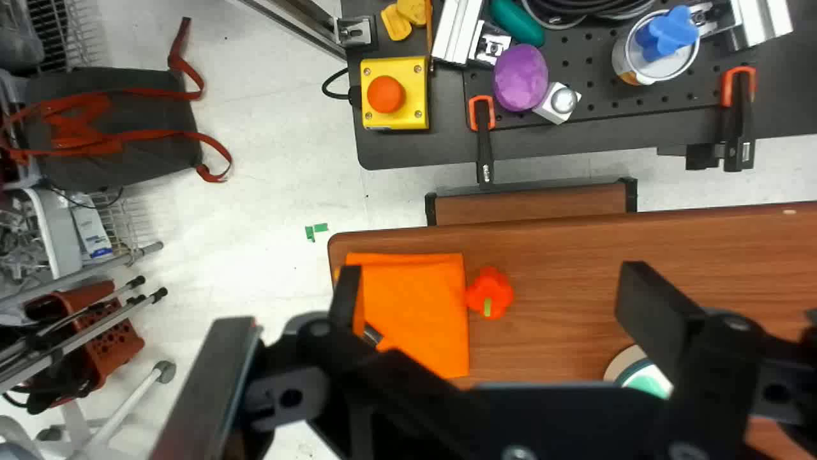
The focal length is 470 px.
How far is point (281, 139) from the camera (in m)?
1.412
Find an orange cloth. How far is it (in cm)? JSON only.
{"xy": [412, 288], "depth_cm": 56.4}
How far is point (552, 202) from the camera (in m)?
1.045
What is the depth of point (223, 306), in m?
1.585
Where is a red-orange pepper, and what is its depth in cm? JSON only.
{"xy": [489, 294], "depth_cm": 50.8}
